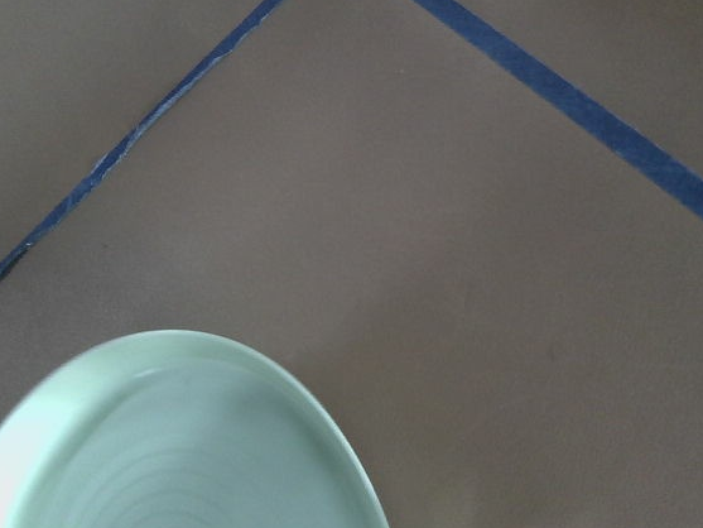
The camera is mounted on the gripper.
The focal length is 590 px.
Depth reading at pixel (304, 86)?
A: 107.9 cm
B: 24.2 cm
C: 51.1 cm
B
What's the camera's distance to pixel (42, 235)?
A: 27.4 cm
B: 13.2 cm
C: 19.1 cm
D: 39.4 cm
A
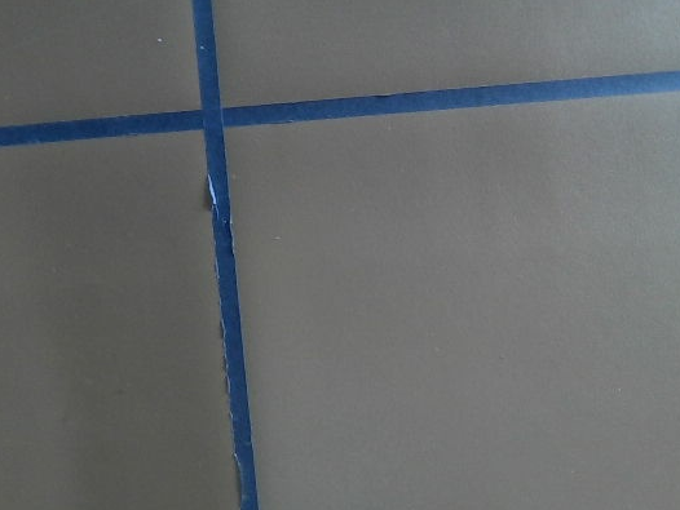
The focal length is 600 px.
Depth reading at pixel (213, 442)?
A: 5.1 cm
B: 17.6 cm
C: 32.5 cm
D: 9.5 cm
C
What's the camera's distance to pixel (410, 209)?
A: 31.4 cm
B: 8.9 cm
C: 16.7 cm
A
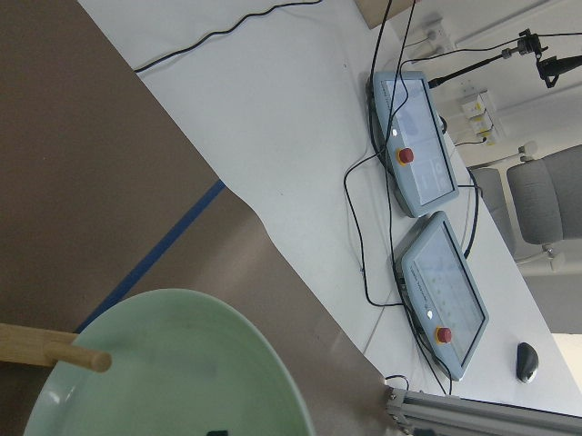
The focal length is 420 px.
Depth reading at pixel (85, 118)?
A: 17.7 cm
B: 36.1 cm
B
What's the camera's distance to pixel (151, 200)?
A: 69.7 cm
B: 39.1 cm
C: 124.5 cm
B
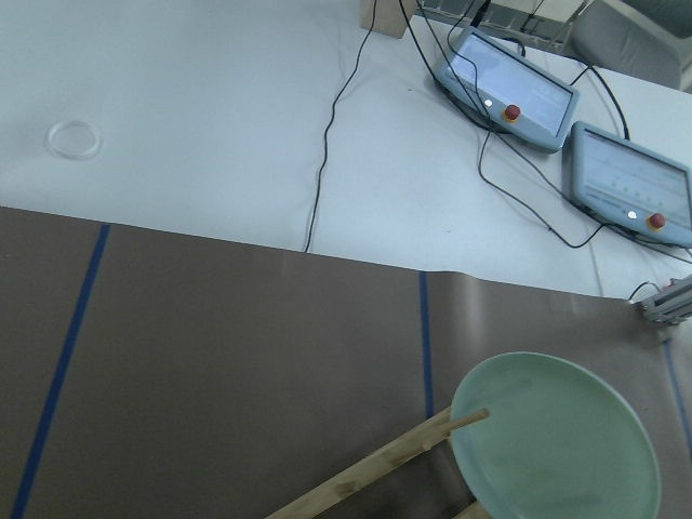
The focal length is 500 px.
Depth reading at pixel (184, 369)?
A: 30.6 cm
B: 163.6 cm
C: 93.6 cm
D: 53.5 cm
D
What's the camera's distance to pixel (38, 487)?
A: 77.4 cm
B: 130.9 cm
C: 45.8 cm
C
